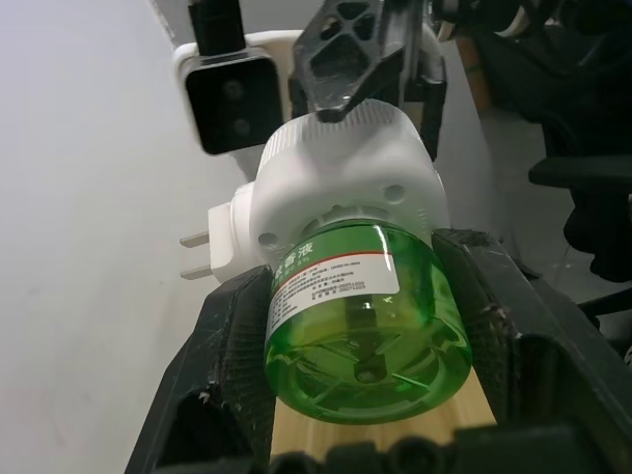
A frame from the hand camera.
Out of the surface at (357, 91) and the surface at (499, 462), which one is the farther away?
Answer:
The surface at (357, 91).
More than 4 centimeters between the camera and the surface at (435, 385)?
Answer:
Yes.
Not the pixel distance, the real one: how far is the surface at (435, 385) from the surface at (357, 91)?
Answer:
Roughly 6.3 centimeters.
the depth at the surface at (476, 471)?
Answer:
Roughly 4.9 centimeters.
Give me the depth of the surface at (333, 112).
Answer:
Roughly 8.0 centimeters.
